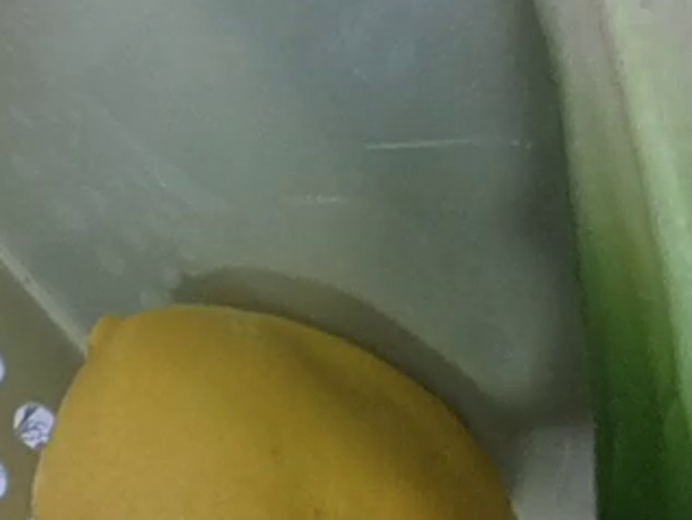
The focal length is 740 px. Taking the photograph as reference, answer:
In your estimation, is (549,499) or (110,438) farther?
(549,499)

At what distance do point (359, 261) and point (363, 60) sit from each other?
0.03 metres

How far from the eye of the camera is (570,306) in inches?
4.28

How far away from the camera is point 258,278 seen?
0.12 metres

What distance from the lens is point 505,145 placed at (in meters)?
0.10

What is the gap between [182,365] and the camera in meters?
0.09

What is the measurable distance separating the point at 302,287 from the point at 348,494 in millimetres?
42

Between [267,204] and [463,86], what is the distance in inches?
1.42

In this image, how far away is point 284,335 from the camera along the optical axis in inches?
4.00

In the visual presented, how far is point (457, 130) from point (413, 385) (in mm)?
39

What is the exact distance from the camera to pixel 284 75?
0.11 meters

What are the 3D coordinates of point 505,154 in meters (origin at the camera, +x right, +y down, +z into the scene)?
(0.022, -0.015, 0.103)

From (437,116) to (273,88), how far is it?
0.081 feet

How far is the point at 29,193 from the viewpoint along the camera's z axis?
129 mm

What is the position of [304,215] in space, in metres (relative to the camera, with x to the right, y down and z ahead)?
(-0.006, -0.007, 0.115)

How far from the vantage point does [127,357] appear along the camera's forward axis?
3.75 inches

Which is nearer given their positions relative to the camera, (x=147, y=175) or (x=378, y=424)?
(x=378, y=424)

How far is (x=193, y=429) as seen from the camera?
0.09 meters

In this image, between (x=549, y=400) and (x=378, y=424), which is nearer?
(x=378, y=424)

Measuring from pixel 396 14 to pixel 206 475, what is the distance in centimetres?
6.6

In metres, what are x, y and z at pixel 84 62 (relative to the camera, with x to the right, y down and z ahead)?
(-0.043, -0.033, 0.115)
